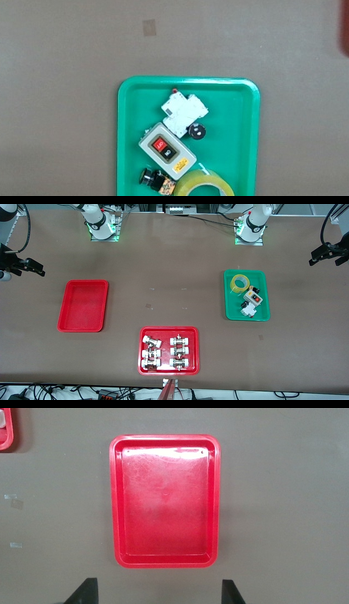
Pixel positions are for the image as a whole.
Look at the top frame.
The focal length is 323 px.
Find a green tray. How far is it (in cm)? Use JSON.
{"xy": [129, 169], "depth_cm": 62.8}
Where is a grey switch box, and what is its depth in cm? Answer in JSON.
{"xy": [168, 150], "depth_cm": 58.1}
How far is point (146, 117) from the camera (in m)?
0.624
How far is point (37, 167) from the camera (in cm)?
64.1
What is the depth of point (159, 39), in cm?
60.9
